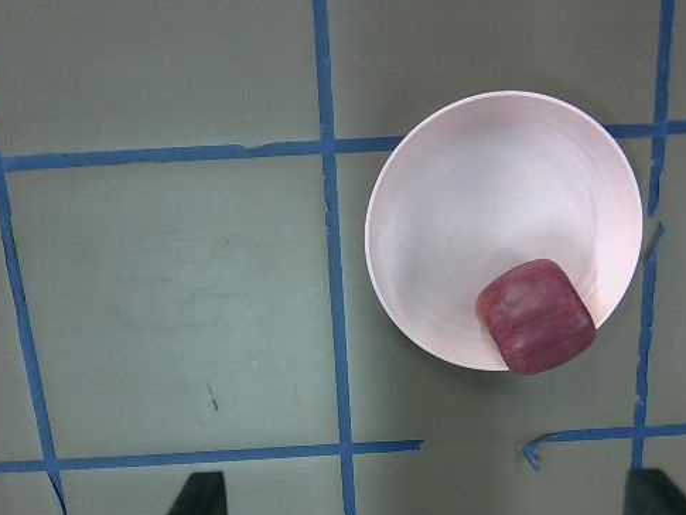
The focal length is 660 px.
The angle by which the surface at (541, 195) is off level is 2 degrees.
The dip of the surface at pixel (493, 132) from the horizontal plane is 25 degrees.
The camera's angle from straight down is 10 degrees.
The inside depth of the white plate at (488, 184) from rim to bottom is 2.5 cm.
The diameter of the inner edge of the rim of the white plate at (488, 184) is 18.4 cm.
